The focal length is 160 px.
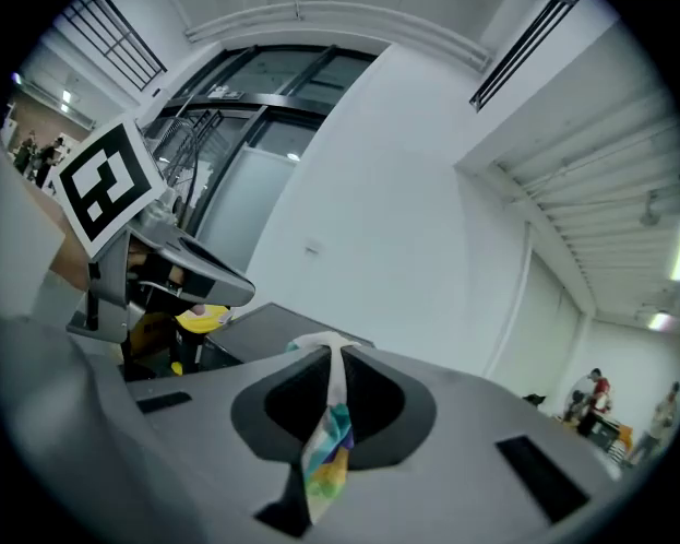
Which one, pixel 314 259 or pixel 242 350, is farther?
pixel 314 259

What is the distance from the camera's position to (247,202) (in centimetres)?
143.1

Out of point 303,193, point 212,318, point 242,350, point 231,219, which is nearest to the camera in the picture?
point 242,350

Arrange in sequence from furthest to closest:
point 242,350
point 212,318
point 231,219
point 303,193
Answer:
point 231,219 > point 303,193 > point 212,318 > point 242,350

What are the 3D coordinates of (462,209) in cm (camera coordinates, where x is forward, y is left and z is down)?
(117.4, -104.6, -52.8)

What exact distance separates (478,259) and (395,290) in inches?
33.03

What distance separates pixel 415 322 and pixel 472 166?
1.423 meters

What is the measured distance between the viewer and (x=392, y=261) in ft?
3.779

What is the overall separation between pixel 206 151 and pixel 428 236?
259.6cm

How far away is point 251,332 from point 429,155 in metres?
1.738

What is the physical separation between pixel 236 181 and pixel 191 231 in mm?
699

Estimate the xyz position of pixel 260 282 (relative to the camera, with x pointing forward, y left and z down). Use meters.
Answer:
(1.105, 0.564, 0.076)

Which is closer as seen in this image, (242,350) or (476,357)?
(242,350)

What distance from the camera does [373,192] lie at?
3.725ft

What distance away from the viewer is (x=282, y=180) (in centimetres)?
144.5

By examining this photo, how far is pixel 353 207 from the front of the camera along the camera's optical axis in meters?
1.131

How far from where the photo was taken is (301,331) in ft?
2.226

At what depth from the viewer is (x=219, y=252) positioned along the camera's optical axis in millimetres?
1427

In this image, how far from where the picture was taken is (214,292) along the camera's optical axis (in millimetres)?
123

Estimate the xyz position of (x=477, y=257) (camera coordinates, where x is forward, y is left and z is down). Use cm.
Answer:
(119.5, -119.3, -11.9)

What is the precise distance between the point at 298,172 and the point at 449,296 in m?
1.516

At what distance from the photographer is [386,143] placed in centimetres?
113.0
